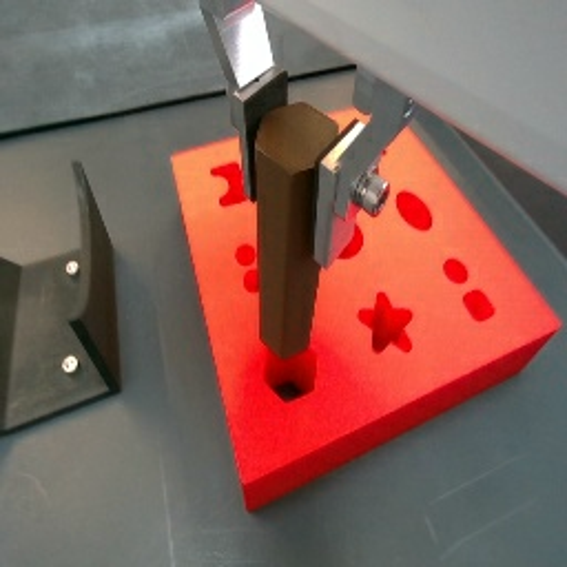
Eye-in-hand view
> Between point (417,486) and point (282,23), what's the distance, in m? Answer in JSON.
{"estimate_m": 0.438}
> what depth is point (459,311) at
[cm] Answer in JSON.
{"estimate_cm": 23.7}
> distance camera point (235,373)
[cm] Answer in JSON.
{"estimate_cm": 21.2}
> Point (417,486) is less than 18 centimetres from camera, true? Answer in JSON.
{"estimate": false}
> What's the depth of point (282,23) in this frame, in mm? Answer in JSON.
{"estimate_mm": 459}
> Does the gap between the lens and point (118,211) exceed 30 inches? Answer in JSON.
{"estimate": false}
